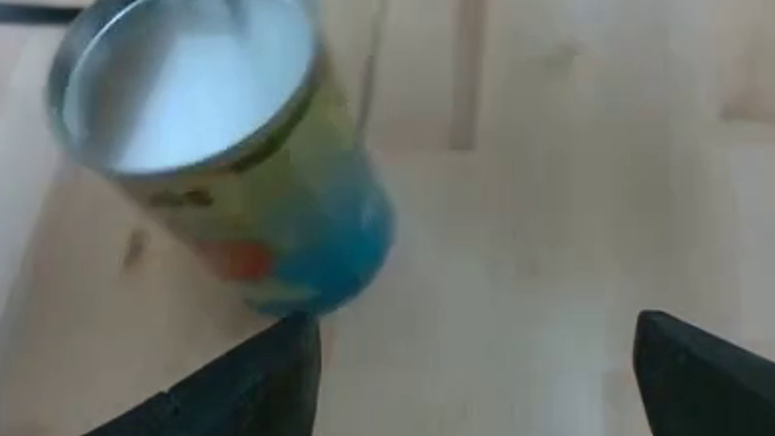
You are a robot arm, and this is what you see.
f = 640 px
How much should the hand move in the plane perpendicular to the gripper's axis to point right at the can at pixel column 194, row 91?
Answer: 6.4 centimeters left and 3.4 centimeters up.
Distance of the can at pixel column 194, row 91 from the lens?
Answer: The camera is 14.9 centimeters from the can at pixel column 194, row 91.
